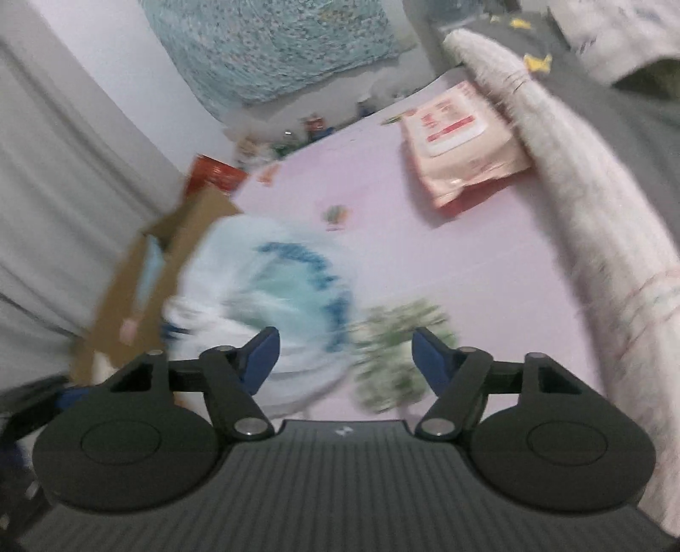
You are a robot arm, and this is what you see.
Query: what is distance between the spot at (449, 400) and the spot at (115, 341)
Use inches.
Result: 25.2 in
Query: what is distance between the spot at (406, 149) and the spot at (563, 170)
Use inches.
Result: 10.7 in
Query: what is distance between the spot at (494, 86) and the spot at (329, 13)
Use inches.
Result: 60.2 in
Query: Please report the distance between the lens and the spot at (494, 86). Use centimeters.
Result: 27.4 cm
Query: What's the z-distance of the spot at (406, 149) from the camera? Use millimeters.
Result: 432 mm
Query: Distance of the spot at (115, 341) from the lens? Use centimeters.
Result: 48.4 cm
